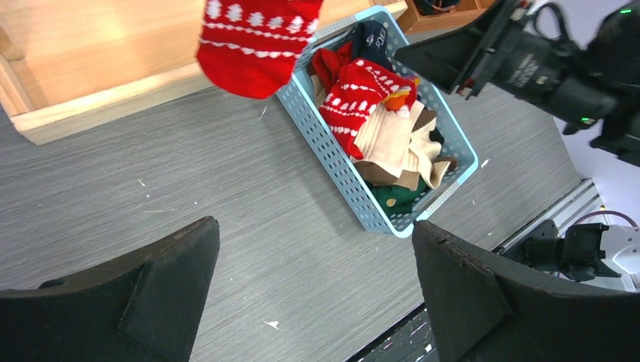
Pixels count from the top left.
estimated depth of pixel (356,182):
45 cm
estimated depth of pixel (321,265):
47 cm
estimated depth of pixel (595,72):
28 cm
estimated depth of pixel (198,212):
42 cm
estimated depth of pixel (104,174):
38 cm
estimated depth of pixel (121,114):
39 cm
